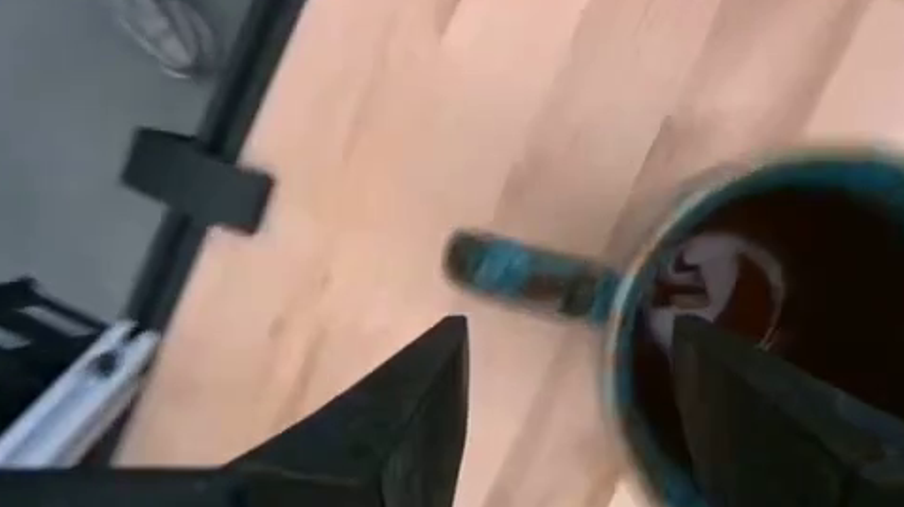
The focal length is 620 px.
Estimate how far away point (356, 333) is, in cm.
24.8
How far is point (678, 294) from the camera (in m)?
0.235
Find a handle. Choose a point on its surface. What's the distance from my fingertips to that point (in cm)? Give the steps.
Where the fingertips would meet: pixel (578, 338), depth ≈ 10.9 cm
Handle: pixel (551, 282), depth ≈ 14.6 cm
Ahead = object depth - fingertip depth = 14.6 - 10.9 = 3.7 cm
Right of the fingertips ≈ -0.3 cm
Down from the fingertips ≈ -0.7 cm
Straight-line distance = √(ahead² + right² + down²) = √(3.7² + (-0.3)² + (-0.7)²) = 3.8 cm
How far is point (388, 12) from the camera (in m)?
0.240
